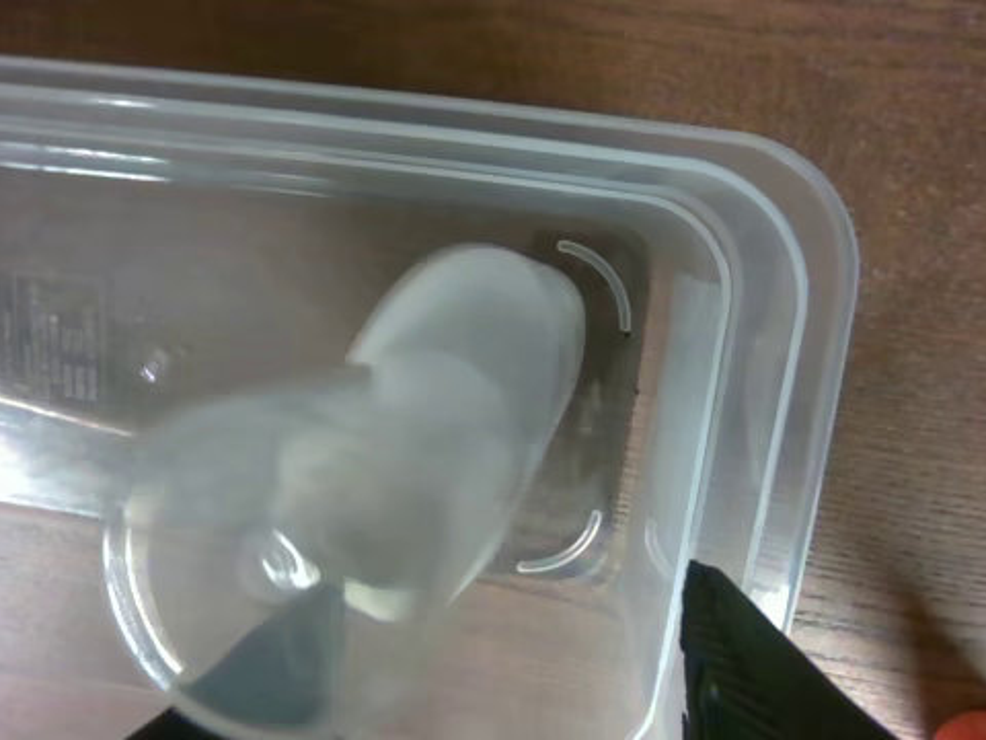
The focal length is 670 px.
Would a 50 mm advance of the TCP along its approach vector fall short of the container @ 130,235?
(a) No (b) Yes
(b) Yes
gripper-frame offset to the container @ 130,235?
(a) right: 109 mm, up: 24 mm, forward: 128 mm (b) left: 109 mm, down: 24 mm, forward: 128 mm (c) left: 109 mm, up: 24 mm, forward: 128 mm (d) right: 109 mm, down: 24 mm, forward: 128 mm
(c) left: 109 mm, up: 24 mm, forward: 128 mm
